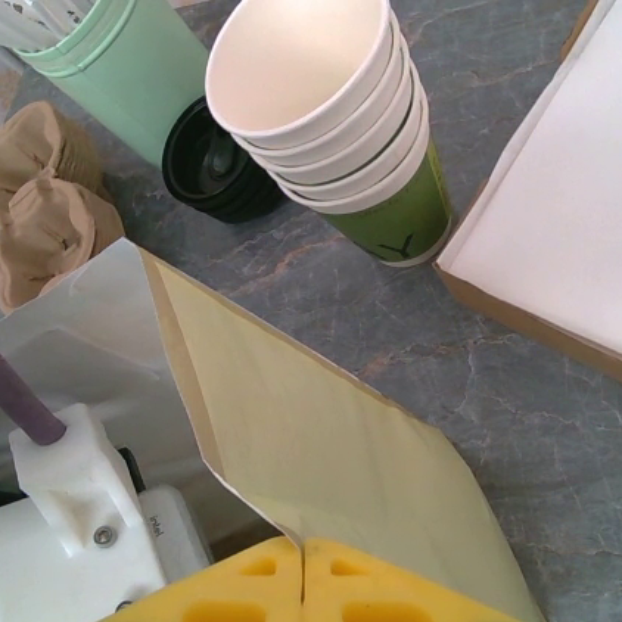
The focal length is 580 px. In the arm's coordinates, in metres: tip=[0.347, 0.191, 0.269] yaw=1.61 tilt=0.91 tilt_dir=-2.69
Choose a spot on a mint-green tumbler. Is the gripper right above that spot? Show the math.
Mint-green tumbler: at (131, 65)
Going straight down, the gripper lands at: (527, 562)
Error right in the picture ≈ -0.206 m
Error up in the picture ≈ 0.328 m
Picture right, in the arm's axes = (cos(yaw), sin(yaw)) = (cos(1.61), sin(1.61)) = (-0.039, 0.999)
Picture up, in the arm's axes = (-sin(yaw), cos(yaw)) = (-0.999, -0.039)
Move = error right · picture right + error up · picture up = -0.206 · (-0.039, 0.999) + 0.328 · (-0.999, -0.039) = (-0.320, -0.219) m
New position = tip + move = (0.347, 0.191) + (-0.320, -0.219) = (0.027, -0.028) m
Length of the move = √((-0.320)² + (-0.219)²) = 0.388 m
Lined up (within 0.02 m)? 0.388 ≥ 0.02, so no
